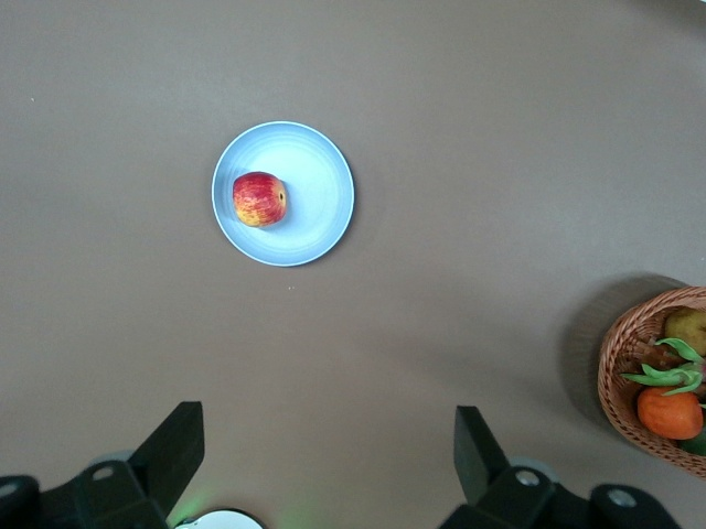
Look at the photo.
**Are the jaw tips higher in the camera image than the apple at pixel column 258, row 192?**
no

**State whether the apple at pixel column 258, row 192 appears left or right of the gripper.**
left

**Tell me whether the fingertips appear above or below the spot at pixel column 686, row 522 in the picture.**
above

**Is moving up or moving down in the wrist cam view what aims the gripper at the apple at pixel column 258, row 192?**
up

